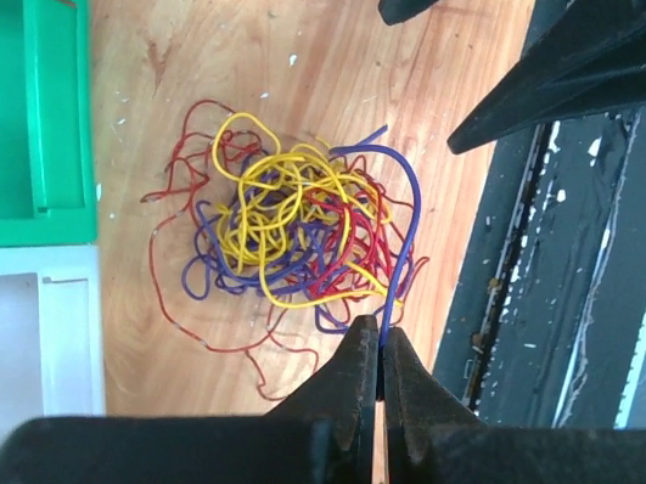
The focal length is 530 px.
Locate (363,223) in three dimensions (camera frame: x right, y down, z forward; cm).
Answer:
(2.4, -1.1, 29.9)

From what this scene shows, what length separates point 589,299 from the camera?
34.8cm

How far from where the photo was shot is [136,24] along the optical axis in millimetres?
284

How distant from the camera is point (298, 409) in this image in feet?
0.27

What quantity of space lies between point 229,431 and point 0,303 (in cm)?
28.2

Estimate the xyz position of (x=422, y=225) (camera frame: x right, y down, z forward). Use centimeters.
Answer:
(6.3, -1.0, 32.3)

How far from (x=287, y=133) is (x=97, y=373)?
157 millimetres

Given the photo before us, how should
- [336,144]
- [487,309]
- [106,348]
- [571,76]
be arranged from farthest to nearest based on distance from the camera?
[487,309]
[336,144]
[106,348]
[571,76]

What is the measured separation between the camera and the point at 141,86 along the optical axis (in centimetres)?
28.6

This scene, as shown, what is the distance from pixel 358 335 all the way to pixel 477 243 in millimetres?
232

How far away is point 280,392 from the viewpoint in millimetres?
306

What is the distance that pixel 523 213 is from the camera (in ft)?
1.13

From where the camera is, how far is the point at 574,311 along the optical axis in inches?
13.79

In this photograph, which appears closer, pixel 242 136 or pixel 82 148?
pixel 82 148

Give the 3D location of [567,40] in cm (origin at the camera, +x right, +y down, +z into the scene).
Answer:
(6.3, -5.2, 13.1)

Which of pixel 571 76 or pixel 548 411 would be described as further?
pixel 548 411

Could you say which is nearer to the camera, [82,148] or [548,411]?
[82,148]

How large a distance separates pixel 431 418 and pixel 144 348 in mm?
240

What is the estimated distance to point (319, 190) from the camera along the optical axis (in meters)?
0.29

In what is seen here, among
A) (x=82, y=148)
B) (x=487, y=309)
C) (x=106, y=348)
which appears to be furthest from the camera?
(x=487, y=309)

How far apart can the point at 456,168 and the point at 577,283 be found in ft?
0.40

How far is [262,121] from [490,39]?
15.7 cm

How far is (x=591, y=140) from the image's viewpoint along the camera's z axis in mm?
350
